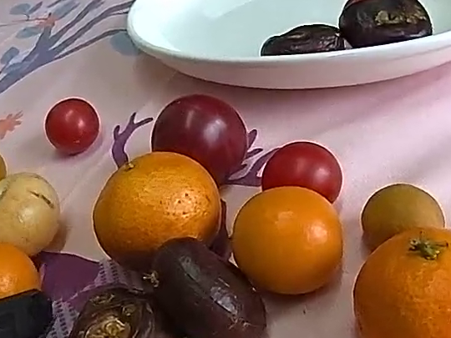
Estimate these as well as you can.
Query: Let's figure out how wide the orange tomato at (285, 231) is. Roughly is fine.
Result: 0.04 m.
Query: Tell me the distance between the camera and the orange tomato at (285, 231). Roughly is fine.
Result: 0.16 m.
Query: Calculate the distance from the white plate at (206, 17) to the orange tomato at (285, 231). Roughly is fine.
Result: 0.25 m.
